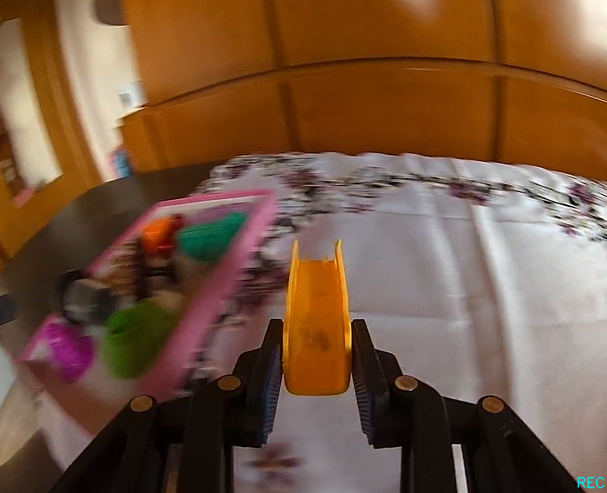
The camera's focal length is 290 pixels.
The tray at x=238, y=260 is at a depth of 253mm.
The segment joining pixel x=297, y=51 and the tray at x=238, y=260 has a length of 404mm.
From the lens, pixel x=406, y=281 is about 217mm away.
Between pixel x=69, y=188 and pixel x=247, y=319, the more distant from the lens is pixel x=69, y=188.
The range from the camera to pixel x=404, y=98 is 428mm.
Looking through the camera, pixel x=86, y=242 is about 419mm away.
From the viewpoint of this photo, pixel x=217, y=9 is 411mm away.
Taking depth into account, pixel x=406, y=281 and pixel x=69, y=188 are 1991mm apart.
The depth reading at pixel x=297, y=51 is 434mm.
